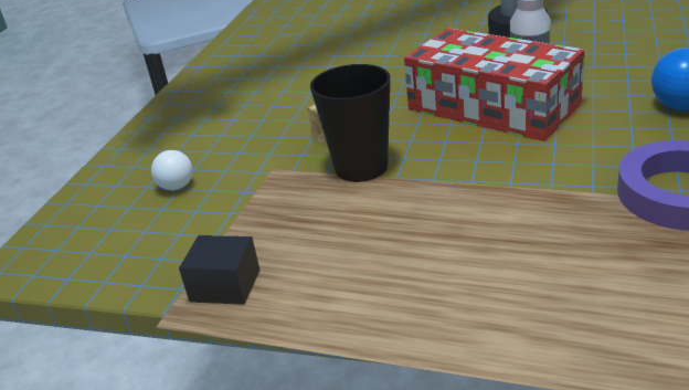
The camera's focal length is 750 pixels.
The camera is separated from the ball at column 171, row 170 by 780 mm.
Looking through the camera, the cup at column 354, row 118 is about 724 mm away.
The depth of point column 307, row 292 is 640 mm.
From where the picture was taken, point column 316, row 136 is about 854 mm away.
